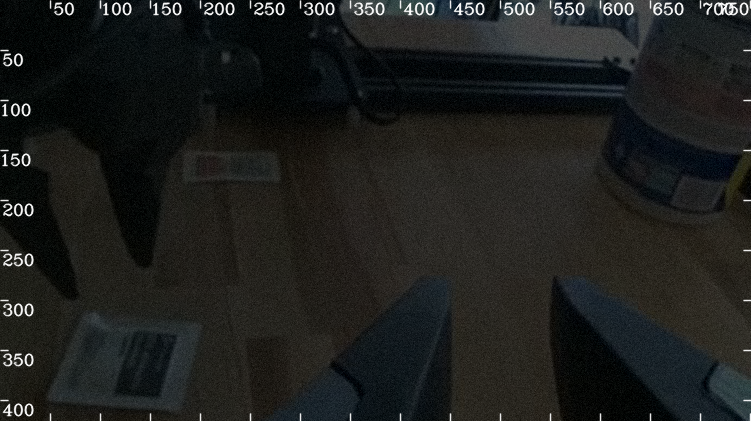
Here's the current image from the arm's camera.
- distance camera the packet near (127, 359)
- The distance between the camera and the packet near (127, 359) comes out to 0.338 m.
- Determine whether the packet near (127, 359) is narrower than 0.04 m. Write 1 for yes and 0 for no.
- 0
